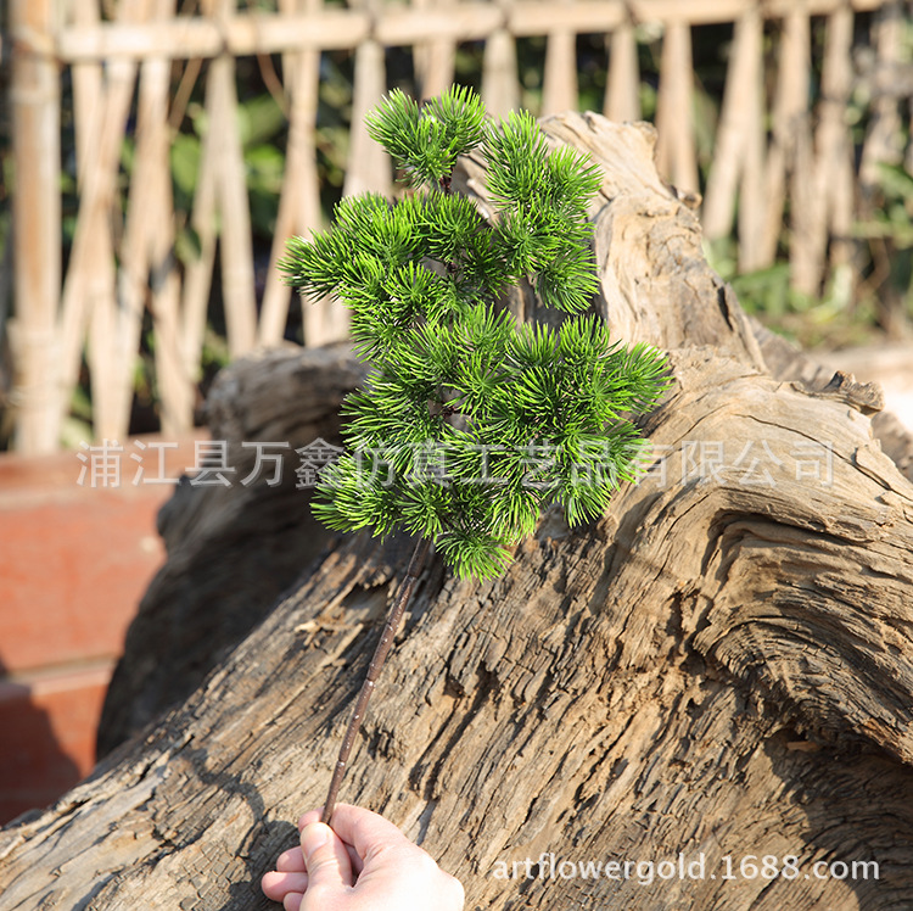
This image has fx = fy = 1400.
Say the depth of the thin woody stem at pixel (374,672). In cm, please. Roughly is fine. 73
